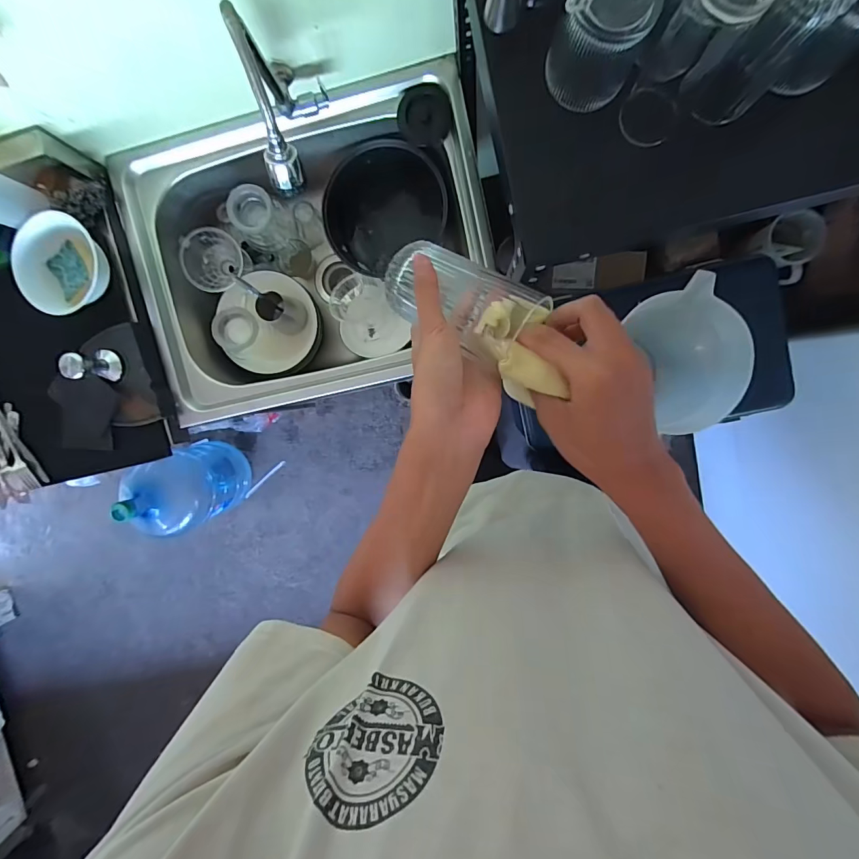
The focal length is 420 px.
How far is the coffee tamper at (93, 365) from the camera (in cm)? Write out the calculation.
Edge pixels: (57, 363), (123, 366)
Real size ≈ 11.3 cm
Size in the image = √((123 - 57)² + (366 - 363)²) = 66 px
Depth = focal length × real size / size in the image = 420 × 11.3 / 66 = 71.9 cm
